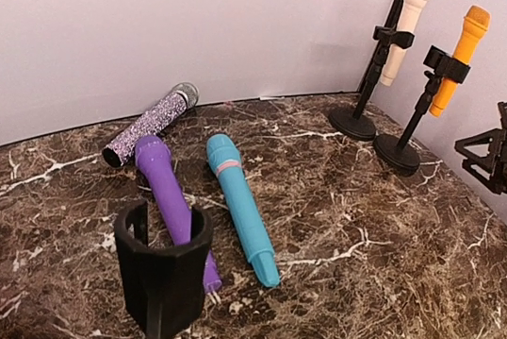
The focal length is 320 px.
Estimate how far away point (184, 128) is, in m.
0.53
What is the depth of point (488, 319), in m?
0.36
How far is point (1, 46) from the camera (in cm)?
34.4
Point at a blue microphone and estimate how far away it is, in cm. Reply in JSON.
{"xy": [222, 152], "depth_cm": 43.7}
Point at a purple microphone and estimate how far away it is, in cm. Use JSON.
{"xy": [183, 97], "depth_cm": 53.4}
